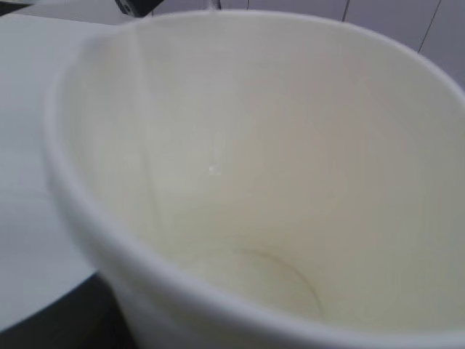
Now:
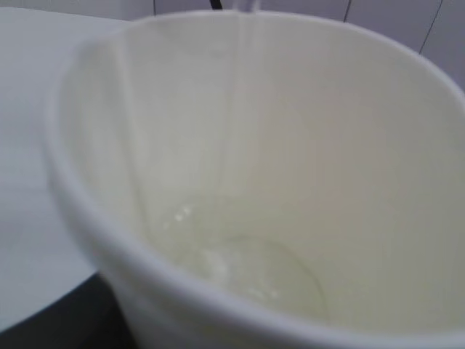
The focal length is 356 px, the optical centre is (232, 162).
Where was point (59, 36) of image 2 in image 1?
[57, 40]
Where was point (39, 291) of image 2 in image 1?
[38, 294]
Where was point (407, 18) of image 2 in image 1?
[405, 21]
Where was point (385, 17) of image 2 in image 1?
[382, 20]
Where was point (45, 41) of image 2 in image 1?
[44, 45]
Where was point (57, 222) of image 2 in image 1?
[56, 224]
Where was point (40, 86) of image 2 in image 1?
[38, 89]
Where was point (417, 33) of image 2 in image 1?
[414, 35]
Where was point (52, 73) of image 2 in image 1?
[51, 76]
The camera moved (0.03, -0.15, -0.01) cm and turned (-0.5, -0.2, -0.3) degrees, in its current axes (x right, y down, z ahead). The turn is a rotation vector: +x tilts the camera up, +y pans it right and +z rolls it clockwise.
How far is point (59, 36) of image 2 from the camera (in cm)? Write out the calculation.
In image 1: (57, 40)
Lens distortion: small
Without the rotation = (57, 40) rotated by (0.5, 0.2, 0.3) degrees = (59, 36)
Shift in x = 59 - 59 = 0 px, too small to triangulate
Depth ≈ 57.6 cm
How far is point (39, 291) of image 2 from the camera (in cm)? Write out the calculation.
In image 1: (38, 294)
Lens distortion: small
Without the rotation = (38, 294) rotated by (0.5, 0.2, 0.3) degrees = (40, 289)
Shift in y = 289 - 291 = -2 px, too small to triangulate
Depth ≈ 25.0 cm
